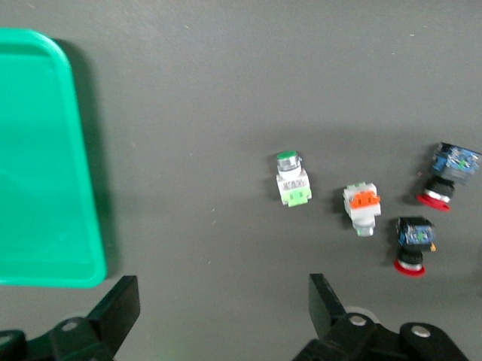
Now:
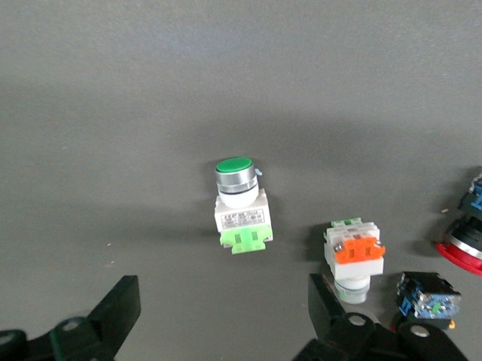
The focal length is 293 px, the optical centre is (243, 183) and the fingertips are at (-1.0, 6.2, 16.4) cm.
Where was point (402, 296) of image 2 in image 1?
[399, 233]
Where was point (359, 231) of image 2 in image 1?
[363, 189]
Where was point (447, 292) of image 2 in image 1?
[426, 225]
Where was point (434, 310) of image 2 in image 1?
[419, 238]
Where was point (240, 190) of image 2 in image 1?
[291, 168]
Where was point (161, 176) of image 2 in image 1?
[244, 165]
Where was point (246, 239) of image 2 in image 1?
[296, 196]
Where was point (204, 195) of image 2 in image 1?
[269, 175]
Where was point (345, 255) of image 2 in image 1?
[355, 203]
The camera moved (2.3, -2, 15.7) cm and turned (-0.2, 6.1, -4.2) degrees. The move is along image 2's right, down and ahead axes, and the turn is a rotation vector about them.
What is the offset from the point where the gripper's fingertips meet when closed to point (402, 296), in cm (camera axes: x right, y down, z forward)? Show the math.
Match in image 1: (399, 233)
Lens distortion: small
Without the rotation = (399, 233) rotated by (0.2, -6.1, 4.2) degrees = (357, 239)
Shift in y = 239 - 296 = -57 px
Pixels from centre = 239 - 183 = 56 px
Depth = (focal length * move down - pixels from centre * move ahead) / shift = (293 * (-2) - 56 * 15.7) / (-57) = (-586 - 879.2) / (-57) = -1465.2 / (-57) = 25.7 cm
Right of the camera: about 14.2 cm
Down from the camera: about 10.0 cm
From the fingertips = (right, down, depth) - fingertips = (14.2, 10.0, 25.7) - (-1.0, 6.2, 16.4) = (15.2, 3.8, 9.3) cm
Between the fingers? no
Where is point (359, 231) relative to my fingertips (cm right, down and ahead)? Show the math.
Match in image 1: (363, 189)
Lens distortion: small
Without the rotation = (363, 189) rotated by (0.2, -6.1, 4.2) degrees = (327, 195)
Shift in y = 195 - 231 = -36 px
Pixels from centre = 195 - 183 = 12 px
Depth = (focal length * move down - pixels from centre * move ahead) / shift = (293 * (-2) - 12 * 15.7) / (-36) = (-586 - 188.4) / (-36) = -774.4 / (-36) = 21.5 cm
Right of the camera = (x - centre x) * depth / focal length = (359 - 243) * 21.5 / 293 = 8.5 cm
Down from the camera = (y - centre y) * depth / focal length = (231 - 183) * 21.5 / 293 = 3.5 cm
From the fingertips = (right, down, depth) - fingertips = (8.5, 3.5, 21.5) - (-1.0, 6.2, 16.4) = (9.5, -2.7, 5.1) cm
Between the fingers? no
